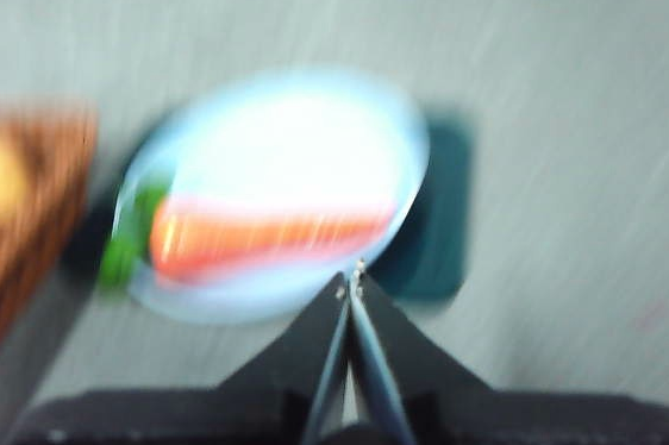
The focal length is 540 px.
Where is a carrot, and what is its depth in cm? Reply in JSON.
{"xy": [191, 243], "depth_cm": 30.2}
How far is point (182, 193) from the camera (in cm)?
38.0
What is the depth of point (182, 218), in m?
0.309
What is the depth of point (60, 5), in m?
0.693
